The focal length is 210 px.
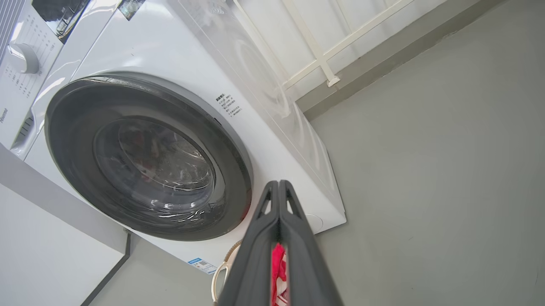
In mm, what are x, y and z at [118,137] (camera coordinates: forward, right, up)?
(531, -388, 39)

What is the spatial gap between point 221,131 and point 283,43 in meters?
0.98

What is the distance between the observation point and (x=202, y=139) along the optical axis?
0.41 metres

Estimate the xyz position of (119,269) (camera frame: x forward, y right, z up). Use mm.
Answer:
(1534, -1133, -884)

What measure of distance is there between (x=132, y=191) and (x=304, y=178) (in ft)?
1.57

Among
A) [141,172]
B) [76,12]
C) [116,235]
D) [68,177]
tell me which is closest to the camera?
[76,12]

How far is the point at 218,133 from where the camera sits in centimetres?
39.5

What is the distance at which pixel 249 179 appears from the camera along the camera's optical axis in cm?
45.4

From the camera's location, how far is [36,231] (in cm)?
126.4

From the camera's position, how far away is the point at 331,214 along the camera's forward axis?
0.56m

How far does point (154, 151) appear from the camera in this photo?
549 millimetres

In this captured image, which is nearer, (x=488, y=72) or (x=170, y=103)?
(x=170, y=103)

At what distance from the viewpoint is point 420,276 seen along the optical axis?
400 millimetres

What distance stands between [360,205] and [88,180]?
0.74m

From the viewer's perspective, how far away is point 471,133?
1.765 ft

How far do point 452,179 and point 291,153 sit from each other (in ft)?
1.31

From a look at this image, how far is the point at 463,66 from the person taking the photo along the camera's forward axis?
2.418 feet

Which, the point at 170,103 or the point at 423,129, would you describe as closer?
the point at 170,103

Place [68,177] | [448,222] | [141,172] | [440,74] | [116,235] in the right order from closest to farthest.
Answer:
[448,222]
[68,177]
[141,172]
[440,74]
[116,235]

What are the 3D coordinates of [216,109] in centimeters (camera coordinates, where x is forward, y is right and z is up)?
(41.5, -10.6, 8.4)

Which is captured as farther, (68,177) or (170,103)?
(68,177)

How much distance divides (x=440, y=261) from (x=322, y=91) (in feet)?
3.22

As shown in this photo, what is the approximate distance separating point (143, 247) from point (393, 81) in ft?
6.24
